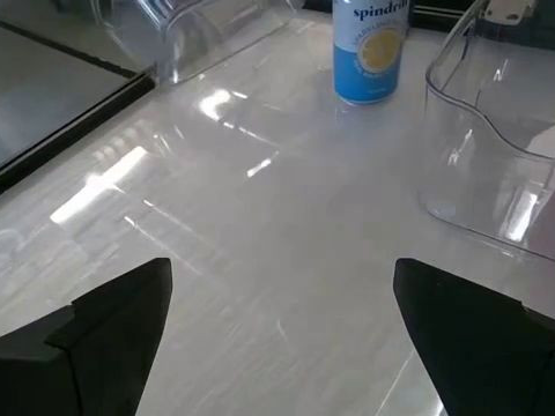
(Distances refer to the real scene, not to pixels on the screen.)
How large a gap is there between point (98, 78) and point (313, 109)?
245.6cm

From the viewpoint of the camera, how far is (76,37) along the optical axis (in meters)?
2.87

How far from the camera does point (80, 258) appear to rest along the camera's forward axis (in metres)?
0.30

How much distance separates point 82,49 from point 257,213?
10.038 ft

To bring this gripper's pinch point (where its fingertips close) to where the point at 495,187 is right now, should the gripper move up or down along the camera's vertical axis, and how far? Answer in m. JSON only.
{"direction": "up", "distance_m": 0.032}

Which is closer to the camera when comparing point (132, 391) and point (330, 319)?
point (132, 391)

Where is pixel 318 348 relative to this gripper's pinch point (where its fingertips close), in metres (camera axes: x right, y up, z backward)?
(0.022, -0.068, -0.126)

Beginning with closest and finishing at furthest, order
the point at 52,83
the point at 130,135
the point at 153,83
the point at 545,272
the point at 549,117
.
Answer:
1. the point at 545,272
2. the point at 549,117
3. the point at 130,135
4. the point at 153,83
5. the point at 52,83

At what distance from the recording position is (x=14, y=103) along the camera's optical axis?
233.1 centimetres

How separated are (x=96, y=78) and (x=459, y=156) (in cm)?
266.3

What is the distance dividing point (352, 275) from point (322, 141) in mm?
148

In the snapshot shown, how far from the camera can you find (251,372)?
0.23 meters

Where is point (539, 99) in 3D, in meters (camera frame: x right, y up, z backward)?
(0.245, 0.101, -0.364)

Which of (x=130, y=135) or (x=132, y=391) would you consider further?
(x=130, y=135)

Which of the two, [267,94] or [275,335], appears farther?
[267,94]

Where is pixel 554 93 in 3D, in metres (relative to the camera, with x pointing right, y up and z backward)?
(0.261, 0.109, -0.368)

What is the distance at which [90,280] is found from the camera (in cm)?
28.8

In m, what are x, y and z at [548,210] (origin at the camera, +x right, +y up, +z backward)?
(0.161, -0.002, -0.231)

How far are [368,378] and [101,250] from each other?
229 mm

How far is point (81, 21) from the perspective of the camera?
3.07 meters

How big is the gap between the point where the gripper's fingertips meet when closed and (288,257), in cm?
17.3

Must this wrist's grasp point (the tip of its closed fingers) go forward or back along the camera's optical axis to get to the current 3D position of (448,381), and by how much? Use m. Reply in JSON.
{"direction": "back", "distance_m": 0.025}

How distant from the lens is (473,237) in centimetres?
27.4

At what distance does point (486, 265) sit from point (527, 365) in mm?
220

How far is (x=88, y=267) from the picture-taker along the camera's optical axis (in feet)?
0.97

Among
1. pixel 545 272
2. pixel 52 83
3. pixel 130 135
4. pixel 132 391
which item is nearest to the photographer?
pixel 132 391

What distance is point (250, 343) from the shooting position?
242 mm
